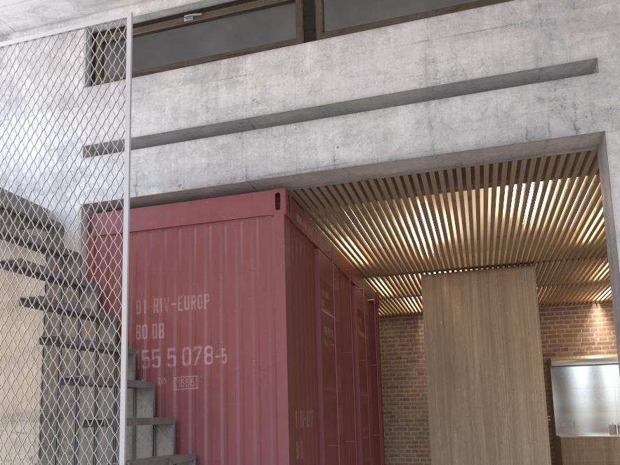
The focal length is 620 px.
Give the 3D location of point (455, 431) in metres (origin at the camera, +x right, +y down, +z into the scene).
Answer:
(1.92, 2.60, 7.85)

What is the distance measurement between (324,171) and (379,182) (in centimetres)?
57

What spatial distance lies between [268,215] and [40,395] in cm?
256

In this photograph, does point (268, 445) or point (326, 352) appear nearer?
point (268, 445)

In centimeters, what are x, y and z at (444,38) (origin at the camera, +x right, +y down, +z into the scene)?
(104, -149, 510)

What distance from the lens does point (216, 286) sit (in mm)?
5179

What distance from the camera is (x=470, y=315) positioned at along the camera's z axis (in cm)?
823

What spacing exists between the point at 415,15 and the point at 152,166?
2.53m

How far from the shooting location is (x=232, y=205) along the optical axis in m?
5.32

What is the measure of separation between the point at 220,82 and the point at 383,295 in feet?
18.7

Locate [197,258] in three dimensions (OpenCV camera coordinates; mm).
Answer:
(-966, 222, 5299)

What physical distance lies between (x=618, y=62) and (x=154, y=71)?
383 centimetres

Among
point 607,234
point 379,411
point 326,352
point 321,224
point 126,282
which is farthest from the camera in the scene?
point 379,411

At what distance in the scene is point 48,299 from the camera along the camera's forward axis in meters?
4.29

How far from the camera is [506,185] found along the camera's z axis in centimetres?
621

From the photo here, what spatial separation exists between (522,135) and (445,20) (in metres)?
1.14

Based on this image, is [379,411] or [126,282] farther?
[379,411]

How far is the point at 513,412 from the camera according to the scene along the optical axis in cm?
774

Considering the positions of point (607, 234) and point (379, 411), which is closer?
point (607, 234)

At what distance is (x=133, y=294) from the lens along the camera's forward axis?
5382 millimetres

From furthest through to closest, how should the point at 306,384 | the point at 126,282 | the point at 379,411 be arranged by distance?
the point at 379,411, the point at 306,384, the point at 126,282

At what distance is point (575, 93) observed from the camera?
469 cm

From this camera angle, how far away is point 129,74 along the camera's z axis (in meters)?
4.59
